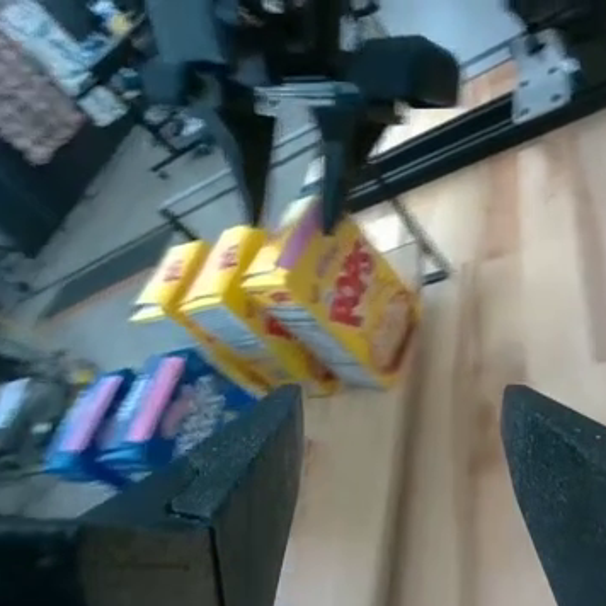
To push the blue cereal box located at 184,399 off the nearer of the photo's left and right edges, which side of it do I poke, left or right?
Right
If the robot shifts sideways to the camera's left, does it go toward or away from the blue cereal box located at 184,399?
Toward
